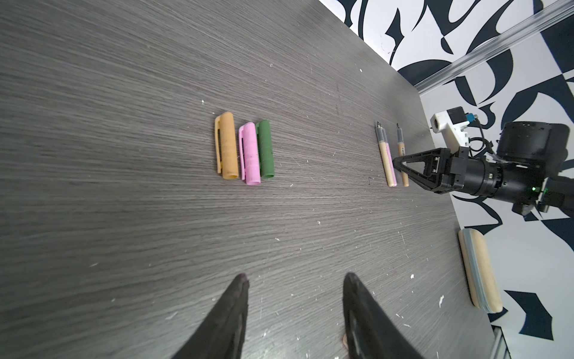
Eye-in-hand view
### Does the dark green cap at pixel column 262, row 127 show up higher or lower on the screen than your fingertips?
higher

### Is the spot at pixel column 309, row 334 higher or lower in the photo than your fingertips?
lower

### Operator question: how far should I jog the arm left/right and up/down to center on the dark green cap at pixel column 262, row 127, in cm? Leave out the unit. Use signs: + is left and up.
(+3.1, +3.2)

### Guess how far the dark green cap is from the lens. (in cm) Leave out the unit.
20.8

